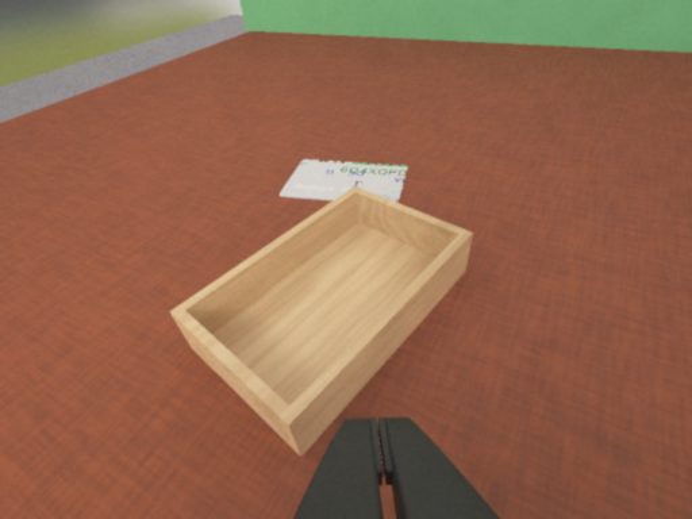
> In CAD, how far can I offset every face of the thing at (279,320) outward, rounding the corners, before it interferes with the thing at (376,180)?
About 2.1cm.
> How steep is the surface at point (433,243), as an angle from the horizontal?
About 90 degrees.
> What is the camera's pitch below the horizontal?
About 42 degrees.
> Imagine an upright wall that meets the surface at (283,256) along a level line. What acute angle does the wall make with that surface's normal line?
About 90 degrees.
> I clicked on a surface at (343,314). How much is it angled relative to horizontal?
About 0 degrees.
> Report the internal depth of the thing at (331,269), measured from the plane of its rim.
About 2.2cm.
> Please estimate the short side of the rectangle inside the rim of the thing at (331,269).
About 6.7cm.
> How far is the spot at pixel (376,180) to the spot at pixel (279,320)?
About 14.1cm.
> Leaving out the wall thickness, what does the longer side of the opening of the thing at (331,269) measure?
About 11.3cm.
